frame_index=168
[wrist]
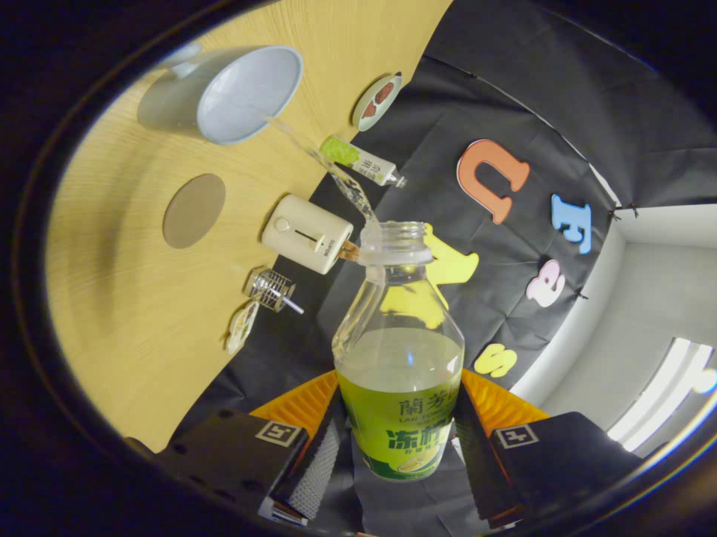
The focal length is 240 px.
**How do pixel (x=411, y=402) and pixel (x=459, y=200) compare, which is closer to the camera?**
Pixel (x=411, y=402).

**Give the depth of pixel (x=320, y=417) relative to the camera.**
Approx. 8.5cm.

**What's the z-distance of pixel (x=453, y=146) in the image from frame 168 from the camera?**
Approx. 68.2cm.

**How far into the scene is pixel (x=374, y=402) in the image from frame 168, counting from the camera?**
Approx. 8.6cm.

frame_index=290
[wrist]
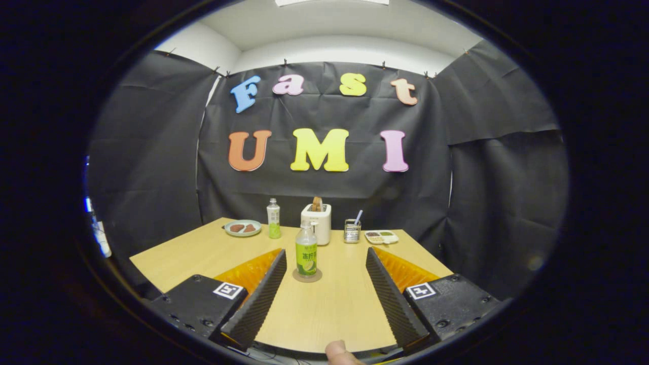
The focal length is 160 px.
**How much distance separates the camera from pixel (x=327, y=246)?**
Approx. 68.5cm.

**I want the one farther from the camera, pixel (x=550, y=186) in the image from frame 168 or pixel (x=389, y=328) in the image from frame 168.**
Pixel (x=550, y=186) in the image from frame 168.

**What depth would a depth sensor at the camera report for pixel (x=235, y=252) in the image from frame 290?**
Approx. 50.7cm.

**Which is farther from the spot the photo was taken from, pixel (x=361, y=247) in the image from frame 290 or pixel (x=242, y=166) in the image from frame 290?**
Pixel (x=242, y=166) in the image from frame 290.

